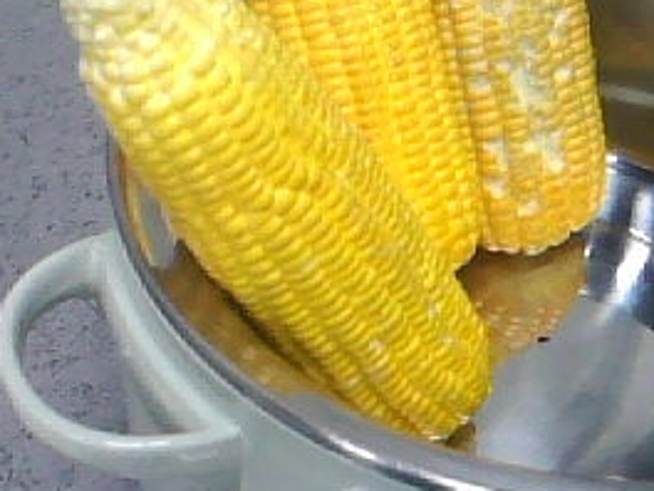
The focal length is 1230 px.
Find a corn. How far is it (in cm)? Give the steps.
Position in the image: (271, 189)
Edge pixels: (175, 223), (328, 97)
Span in the image = √((328 − 175)² + (223 − 97)²) = 198 px
Real span ≈ 4.4 cm
Depth = focal length × real span ÷ span in the image = 1230 × 4.4 ÷ 198 = 27.3 cm
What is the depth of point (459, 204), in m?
0.35
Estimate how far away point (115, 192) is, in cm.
29.2
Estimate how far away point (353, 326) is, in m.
0.29
